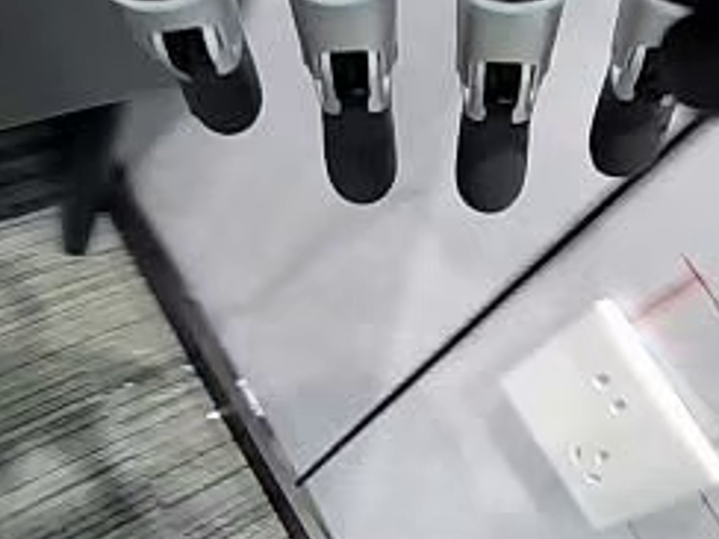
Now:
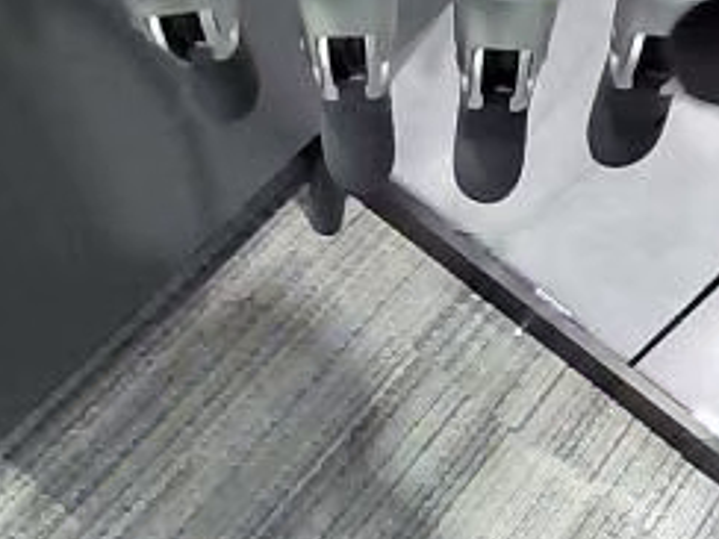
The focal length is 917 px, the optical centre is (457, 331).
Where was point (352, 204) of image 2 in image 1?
[104, 234]
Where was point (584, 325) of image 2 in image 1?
[271, 428]
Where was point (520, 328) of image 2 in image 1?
[217, 412]
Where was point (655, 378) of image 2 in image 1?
[314, 502]
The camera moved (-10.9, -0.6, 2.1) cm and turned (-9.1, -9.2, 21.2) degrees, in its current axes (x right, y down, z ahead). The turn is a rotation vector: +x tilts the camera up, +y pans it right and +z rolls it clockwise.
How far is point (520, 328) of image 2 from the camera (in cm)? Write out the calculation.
In image 1: (217, 412)
Lens distortion: small
With the camera's turn undone = (217, 412) rotated by (9.1, 9.2, -21.2) degrees = (385, 321)
Disparity in x = 385 - 520 = -135 px
Pixels from centre = 385 - 457 = -72 px
Depth = (focal length * move right - pixels from centre * move ahead) / disparity = (917 * (-10.9) - (-72) * 2.1) / (-135) = (-9995.3 - (-151.2)) / (-135) = -9844.1 / (-135) = 72.9 cm
